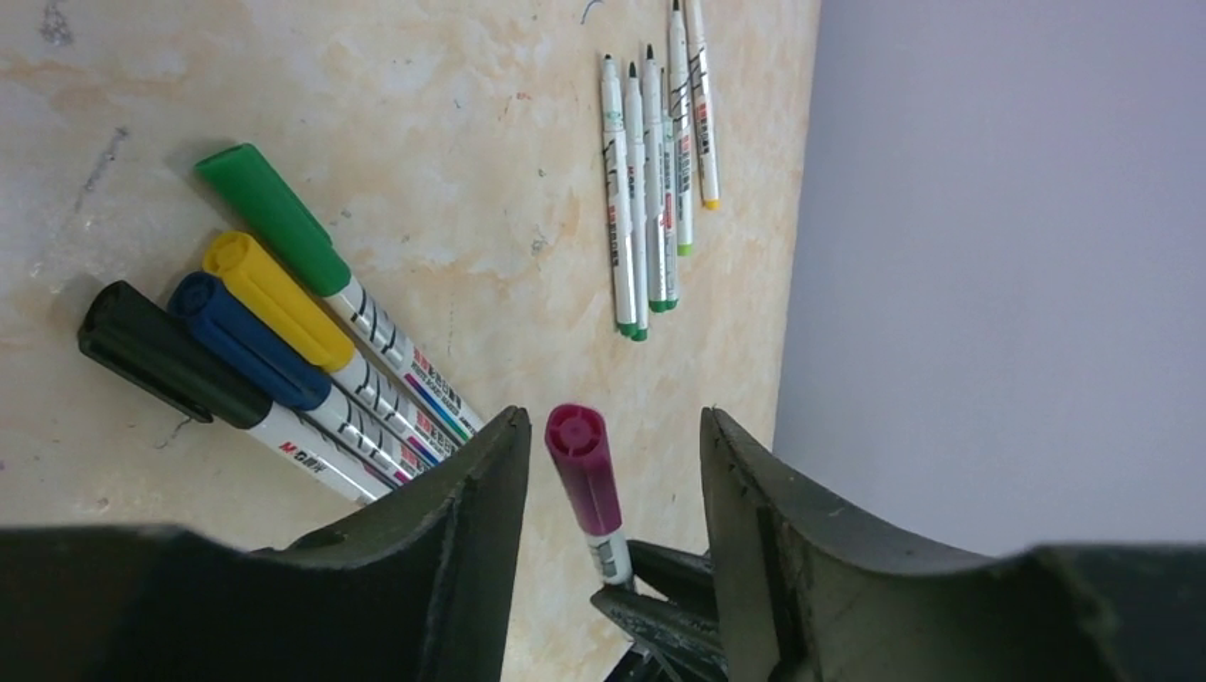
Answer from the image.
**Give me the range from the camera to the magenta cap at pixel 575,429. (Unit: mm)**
120 millimeters

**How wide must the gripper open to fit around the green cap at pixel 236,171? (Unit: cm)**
1.3 centimeters

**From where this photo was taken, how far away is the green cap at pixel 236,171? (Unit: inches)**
5.1 inches

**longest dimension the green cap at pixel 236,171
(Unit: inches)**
1.6 inches

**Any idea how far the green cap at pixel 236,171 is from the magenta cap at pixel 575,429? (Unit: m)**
0.091 meters

